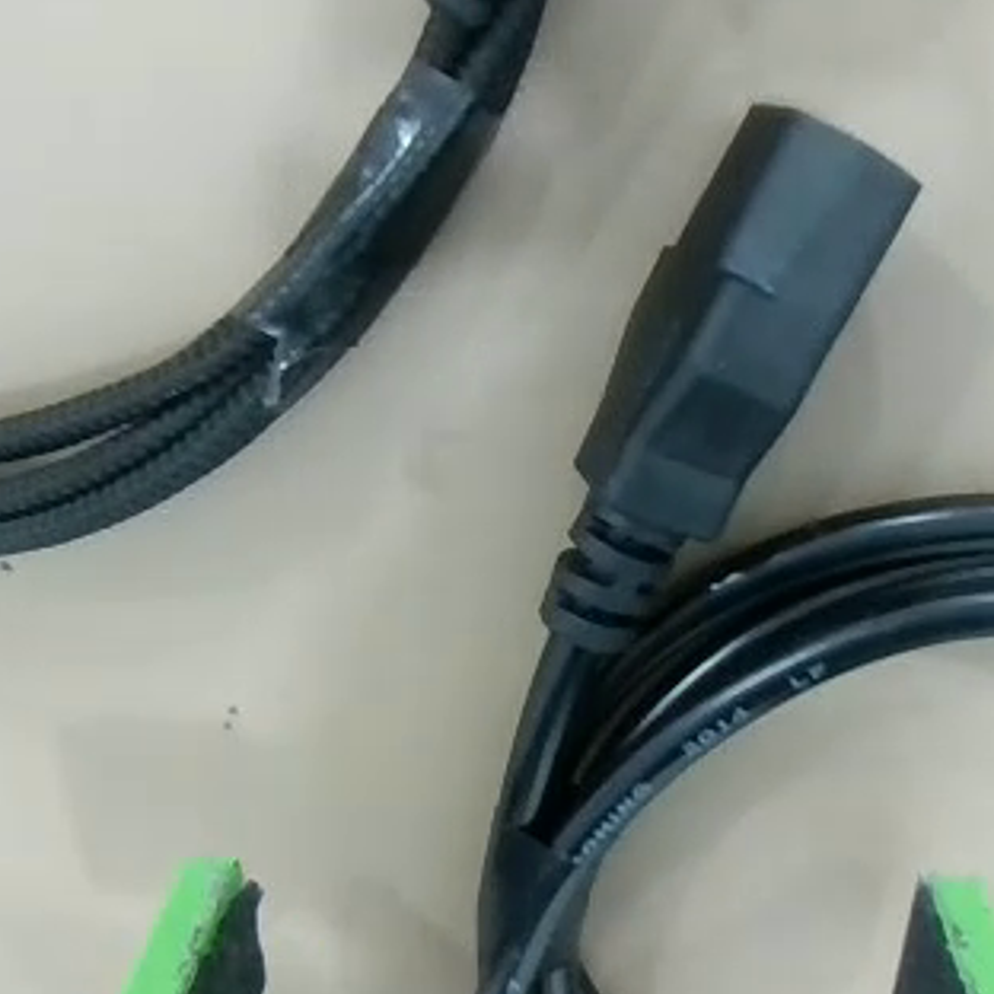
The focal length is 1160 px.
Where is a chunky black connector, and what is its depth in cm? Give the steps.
Pixel: (740, 310)
Edges: (621, 523), (843, 133)
Span in the image = √((843 - 621)² + (523 - 133)²) = 449 px
Physical span ≈ 4.6 cm
Distance = focal length · physical span / span in the image = 1160 · 4.6 / 449 = 11.9 cm
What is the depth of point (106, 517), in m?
0.131
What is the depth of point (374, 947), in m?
0.163
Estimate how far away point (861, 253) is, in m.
0.109
